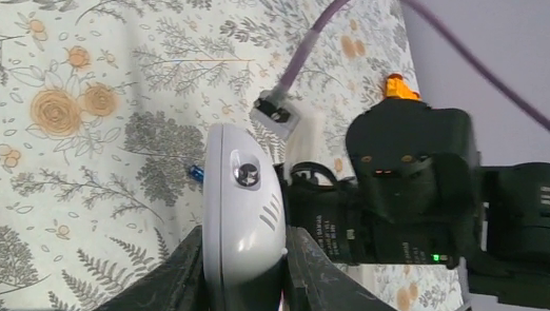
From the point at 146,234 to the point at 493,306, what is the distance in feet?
2.39

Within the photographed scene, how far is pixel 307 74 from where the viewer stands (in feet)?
2.07

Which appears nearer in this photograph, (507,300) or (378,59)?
(507,300)

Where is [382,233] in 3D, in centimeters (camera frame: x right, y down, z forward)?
(7.1, 5.2, 30.1)

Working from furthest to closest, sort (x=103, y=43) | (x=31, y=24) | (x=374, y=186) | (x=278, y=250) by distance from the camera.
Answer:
(x=103, y=43), (x=31, y=24), (x=374, y=186), (x=278, y=250)

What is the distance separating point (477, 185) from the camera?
0.877 ft

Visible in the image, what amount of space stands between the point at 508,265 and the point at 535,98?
65.0 centimetres

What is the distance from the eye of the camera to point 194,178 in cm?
44.3

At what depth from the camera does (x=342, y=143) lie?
66.0cm

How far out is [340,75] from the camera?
69.9 centimetres

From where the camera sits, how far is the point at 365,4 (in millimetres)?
815

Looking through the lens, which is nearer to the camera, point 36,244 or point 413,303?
point 36,244

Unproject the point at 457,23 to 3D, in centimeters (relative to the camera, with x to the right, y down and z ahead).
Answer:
(35.0, -25.2, 89.3)

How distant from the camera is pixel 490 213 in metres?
0.29

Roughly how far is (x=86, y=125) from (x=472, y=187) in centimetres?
29.4

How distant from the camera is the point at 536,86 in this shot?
2.638ft

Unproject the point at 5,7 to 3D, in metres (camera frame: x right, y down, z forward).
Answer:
(-0.207, -0.113, 0.344)

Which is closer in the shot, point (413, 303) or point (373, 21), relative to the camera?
point (413, 303)

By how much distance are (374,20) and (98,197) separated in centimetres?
63.0

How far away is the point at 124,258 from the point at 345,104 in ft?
1.40

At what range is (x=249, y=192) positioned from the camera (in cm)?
11.0

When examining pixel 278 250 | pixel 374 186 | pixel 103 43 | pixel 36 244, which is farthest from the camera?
pixel 103 43

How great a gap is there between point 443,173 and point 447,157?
13 mm
